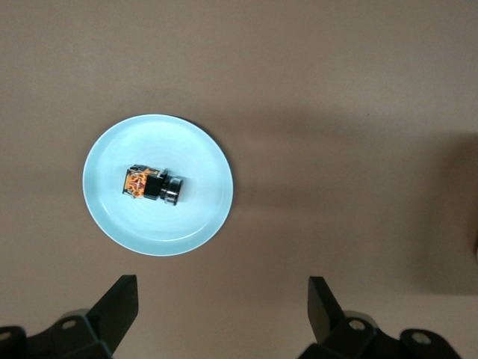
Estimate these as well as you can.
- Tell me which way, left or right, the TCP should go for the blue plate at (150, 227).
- Left.
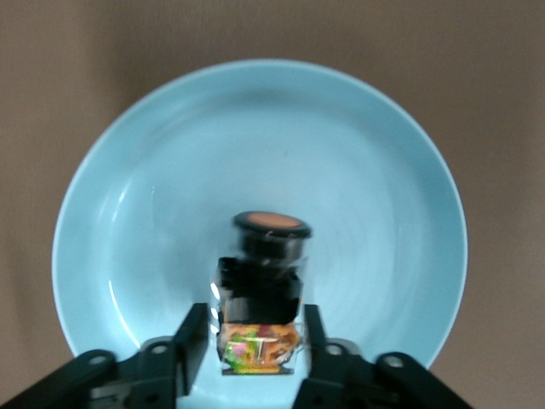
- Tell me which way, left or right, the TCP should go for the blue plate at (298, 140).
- Right.
